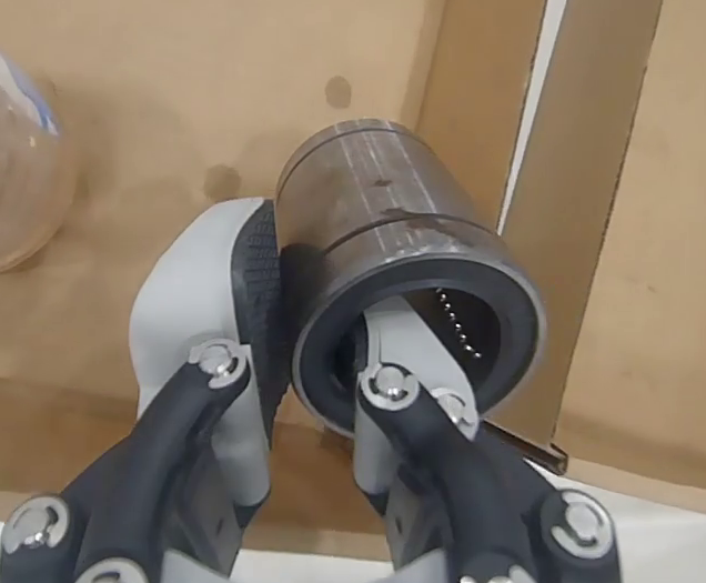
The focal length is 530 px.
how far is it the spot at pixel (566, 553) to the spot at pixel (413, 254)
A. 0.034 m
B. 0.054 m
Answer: B
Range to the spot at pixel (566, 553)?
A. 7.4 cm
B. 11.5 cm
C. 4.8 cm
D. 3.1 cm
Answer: A
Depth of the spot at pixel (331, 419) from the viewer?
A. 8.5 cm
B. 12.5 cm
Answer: B
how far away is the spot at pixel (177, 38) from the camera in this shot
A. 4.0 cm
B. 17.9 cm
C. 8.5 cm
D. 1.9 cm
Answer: B
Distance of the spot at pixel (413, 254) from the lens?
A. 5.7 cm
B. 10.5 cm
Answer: B
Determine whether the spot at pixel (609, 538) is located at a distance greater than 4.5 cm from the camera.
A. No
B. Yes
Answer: B
